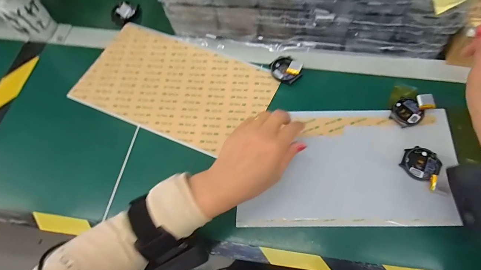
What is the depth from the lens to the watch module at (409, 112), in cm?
39.9
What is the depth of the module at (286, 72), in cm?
43.4
